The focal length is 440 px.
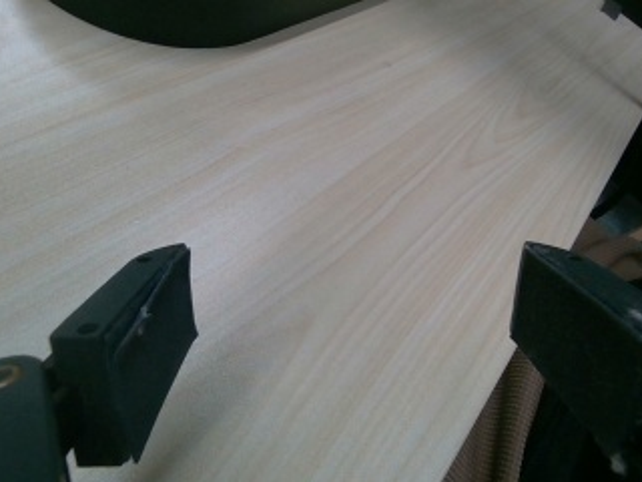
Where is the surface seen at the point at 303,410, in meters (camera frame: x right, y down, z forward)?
(-0.006, 0.057, 0.145)

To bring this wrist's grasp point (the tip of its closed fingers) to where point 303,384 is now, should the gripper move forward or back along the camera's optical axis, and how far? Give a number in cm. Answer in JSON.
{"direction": "forward", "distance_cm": 3.6}

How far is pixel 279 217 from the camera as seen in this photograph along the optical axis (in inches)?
7.14

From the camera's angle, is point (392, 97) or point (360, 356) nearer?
point (360, 356)

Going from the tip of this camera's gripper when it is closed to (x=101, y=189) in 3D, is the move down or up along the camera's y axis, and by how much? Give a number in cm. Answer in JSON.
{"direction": "up", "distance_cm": 2.7}

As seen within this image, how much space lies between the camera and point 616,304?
2.80 inches

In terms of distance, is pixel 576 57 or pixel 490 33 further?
pixel 576 57

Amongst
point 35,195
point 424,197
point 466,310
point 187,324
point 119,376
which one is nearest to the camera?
point 119,376

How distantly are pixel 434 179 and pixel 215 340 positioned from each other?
142 millimetres

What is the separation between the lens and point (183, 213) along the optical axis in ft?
0.545

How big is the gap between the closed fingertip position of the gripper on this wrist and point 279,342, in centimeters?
5.4

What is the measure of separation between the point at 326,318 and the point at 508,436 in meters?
0.134

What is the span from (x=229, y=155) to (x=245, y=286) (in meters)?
0.062

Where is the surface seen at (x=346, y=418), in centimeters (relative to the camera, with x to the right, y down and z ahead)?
(0.8, 6.1, 14.9)

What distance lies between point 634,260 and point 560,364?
0.341 metres

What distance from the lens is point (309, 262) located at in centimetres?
17.6

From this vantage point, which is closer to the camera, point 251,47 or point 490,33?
point 251,47

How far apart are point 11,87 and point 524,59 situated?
0.342 m

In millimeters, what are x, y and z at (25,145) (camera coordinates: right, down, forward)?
(-109, -35, 157)

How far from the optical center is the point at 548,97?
32.4 cm

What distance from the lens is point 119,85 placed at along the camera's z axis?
7.34 inches

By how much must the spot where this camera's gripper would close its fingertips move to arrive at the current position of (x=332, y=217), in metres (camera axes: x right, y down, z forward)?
(-0.002, -0.018, 0.078)

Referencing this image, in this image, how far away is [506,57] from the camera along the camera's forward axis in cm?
33.4

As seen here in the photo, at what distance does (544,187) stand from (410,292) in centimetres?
13.3

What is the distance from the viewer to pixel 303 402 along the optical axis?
0.481 ft

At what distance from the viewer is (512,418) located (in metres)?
0.231

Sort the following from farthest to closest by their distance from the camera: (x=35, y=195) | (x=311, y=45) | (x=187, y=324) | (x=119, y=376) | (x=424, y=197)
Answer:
1. (x=311, y=45)
2. (x=424, y=197)
3. (x=35, y=195)
4. (x=187, y=324)
5. (x=119, y=376)
